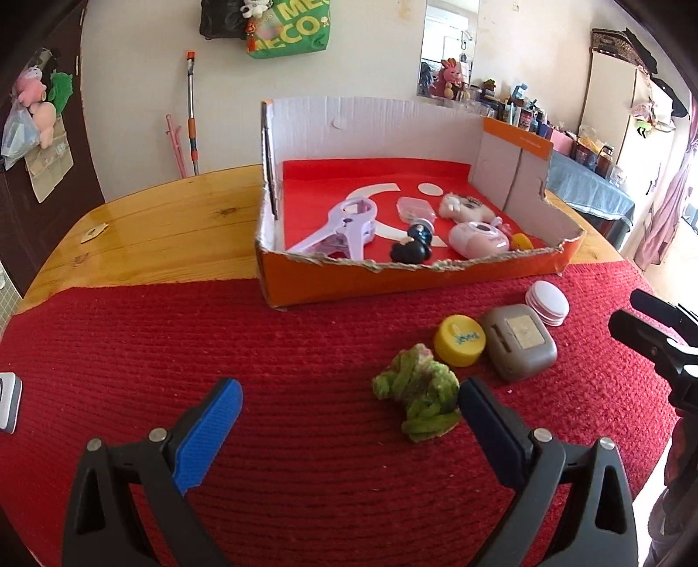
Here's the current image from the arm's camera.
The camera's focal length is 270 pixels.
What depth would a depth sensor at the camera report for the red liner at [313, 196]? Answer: 26.5 cm
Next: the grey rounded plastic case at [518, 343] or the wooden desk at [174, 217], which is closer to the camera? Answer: the grey rounded plastic case
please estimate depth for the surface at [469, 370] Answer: 13.8 cm
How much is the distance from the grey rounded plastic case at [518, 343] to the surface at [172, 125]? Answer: 143.0 cm
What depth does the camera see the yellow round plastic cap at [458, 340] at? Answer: 13.6 cm
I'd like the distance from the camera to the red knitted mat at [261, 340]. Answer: 14.7 cm
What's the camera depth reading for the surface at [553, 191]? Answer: 72.1 cm
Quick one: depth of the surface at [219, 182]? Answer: 32.3 cm
